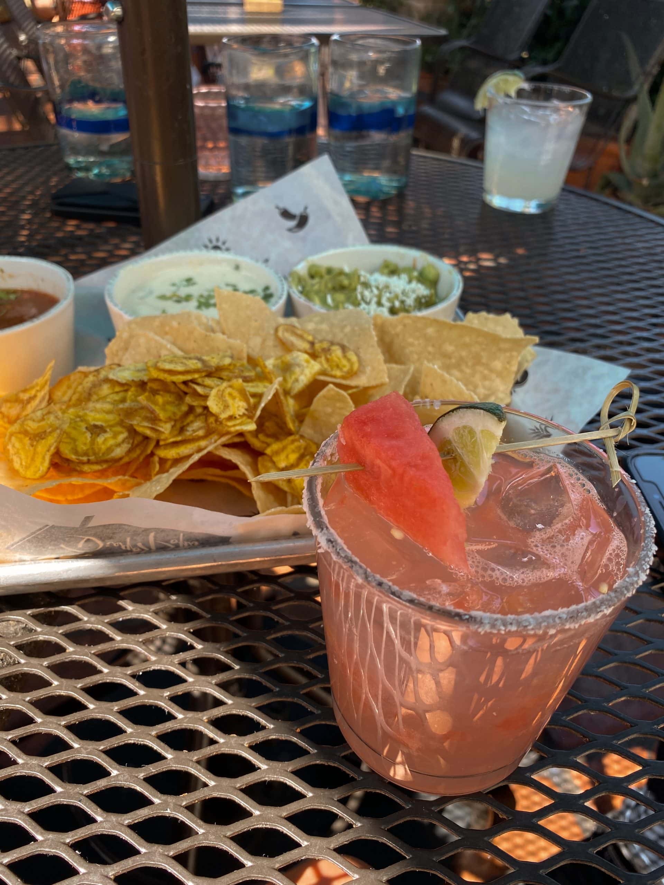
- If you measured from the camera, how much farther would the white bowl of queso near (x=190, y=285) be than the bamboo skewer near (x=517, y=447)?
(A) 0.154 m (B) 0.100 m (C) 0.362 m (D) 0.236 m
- (D) 0.236 m
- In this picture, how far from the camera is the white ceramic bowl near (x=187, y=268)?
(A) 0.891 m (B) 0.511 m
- (B) 0.511 m
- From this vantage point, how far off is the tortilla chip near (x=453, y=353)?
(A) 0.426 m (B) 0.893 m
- (A) 0.426 m
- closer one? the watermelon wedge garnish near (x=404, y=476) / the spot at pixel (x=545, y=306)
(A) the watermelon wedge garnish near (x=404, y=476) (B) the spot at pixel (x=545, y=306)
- (A) the watermelon wedge garnish near (x=404, y=476)
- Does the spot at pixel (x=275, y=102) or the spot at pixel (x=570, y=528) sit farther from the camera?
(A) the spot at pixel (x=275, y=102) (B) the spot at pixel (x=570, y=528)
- (A) the spot at pixel (x=275, y=102)
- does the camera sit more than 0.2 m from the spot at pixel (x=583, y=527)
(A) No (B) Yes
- (B) Yes
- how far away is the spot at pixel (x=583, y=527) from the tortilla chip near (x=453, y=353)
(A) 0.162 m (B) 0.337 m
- (A) 0.162 m
